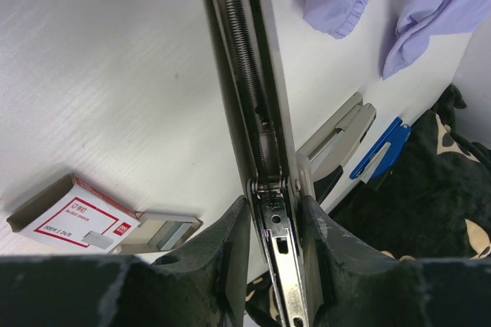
How far should the jaws open to grab the small cardboard box located at 73,218?
A. 0.021 metres B. 0.087 metres C. 0.176 metres D. 0.043 metres
D.
